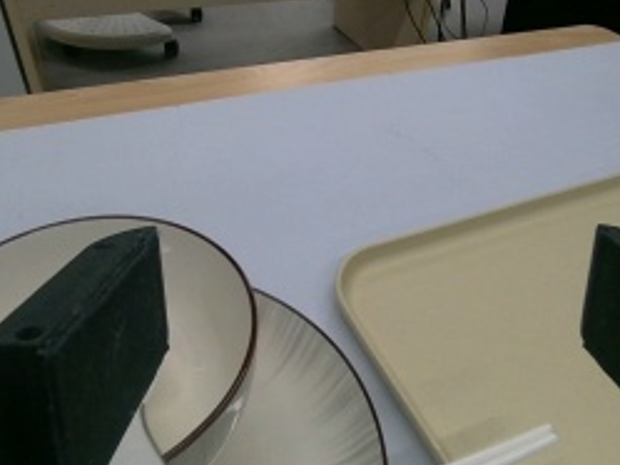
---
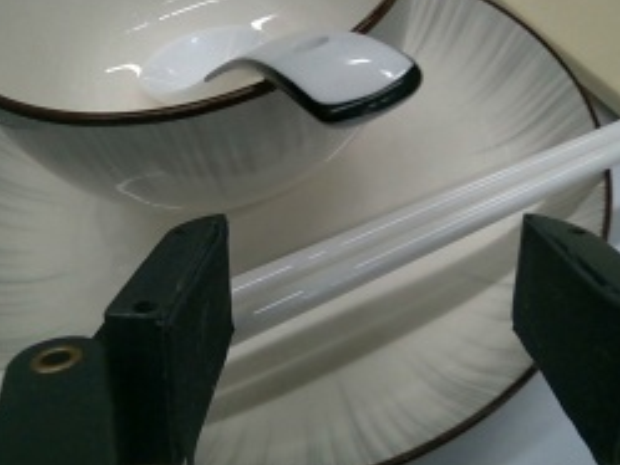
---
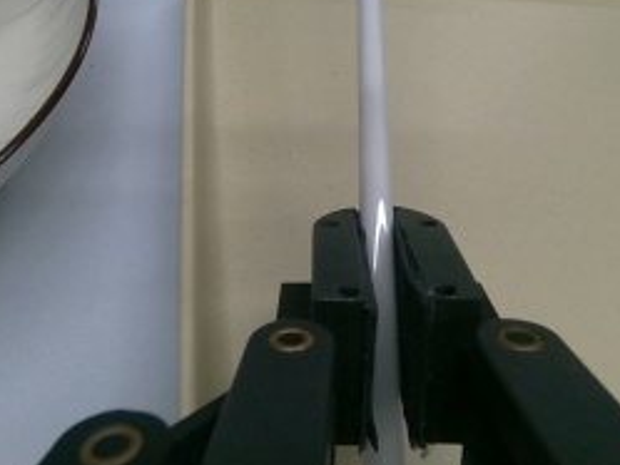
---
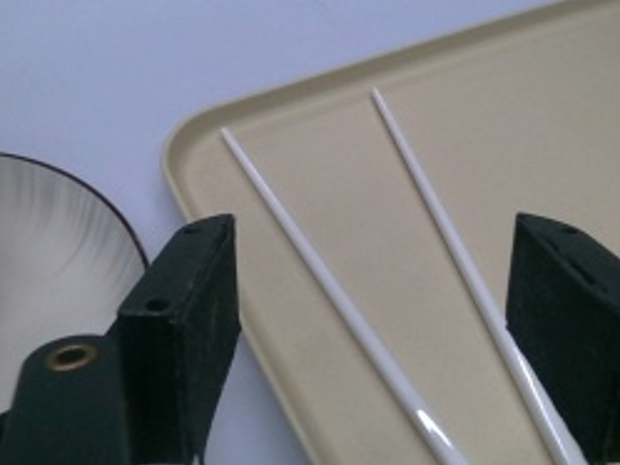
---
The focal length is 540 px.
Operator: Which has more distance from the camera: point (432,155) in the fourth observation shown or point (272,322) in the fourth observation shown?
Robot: point (432,155) in the fourth observation shown
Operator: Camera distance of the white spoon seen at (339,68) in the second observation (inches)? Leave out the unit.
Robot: 3.1
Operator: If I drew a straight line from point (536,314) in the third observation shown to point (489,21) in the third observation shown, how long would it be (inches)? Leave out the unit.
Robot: 4.7
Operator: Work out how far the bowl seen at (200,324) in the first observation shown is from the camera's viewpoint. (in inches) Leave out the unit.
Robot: 8.6
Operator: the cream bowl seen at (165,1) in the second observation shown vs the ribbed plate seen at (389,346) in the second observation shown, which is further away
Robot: cream bowl
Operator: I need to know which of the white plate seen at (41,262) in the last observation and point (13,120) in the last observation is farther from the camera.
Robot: point (13,120) in the last observation
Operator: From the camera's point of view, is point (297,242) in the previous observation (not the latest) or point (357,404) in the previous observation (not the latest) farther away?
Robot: point (297,242) in the previous observation (not the latest)
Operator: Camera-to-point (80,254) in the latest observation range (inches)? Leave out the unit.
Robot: 7.8
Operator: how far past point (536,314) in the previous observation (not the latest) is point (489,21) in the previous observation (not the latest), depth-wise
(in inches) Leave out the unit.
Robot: 2.6
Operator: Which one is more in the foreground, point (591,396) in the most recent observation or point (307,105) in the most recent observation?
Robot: point (591,396) in the most recent observation
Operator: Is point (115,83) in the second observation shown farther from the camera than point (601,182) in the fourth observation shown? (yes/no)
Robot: No
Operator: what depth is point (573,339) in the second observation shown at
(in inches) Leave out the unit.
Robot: 3.1
